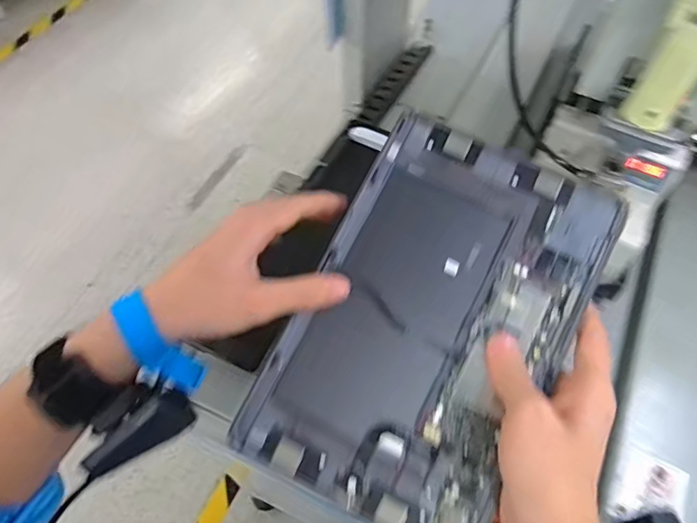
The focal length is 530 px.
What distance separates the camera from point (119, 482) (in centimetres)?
103.3

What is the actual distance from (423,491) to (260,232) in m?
0.191

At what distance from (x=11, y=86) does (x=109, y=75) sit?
269mm

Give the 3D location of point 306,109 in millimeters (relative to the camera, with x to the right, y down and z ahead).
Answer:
(-110, -412, 1448)

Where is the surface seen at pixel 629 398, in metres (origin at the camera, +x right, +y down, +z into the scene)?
(0.264, 0.129, 0.475)

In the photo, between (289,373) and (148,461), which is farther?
(148,461)

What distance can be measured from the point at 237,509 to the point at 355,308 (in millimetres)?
841

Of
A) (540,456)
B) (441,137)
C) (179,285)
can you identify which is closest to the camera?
(540,456)

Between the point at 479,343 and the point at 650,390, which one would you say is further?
the point at 650,390

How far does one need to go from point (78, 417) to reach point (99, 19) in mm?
1802

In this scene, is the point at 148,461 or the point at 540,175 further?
the point at 148,461

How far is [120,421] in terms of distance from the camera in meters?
0.332

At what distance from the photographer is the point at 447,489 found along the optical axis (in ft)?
1.032

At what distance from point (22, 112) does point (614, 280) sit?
67.18 inches

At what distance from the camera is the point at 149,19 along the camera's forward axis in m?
1.738

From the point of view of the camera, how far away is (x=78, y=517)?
39.44 inches

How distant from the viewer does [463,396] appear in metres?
0.325

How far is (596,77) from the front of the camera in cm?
40.9

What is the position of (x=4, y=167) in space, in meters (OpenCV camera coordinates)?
(-0.975, -0.265, 1.578)

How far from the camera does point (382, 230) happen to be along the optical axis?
360 mm

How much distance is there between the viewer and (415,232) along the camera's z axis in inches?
14.10

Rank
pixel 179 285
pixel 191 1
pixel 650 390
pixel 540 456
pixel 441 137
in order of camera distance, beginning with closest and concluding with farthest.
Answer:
pixel 540 456 < pixel 179 285 < pixel 441 137 < pixel 650 390 < pixel 191 1

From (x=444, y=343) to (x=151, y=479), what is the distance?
911mm
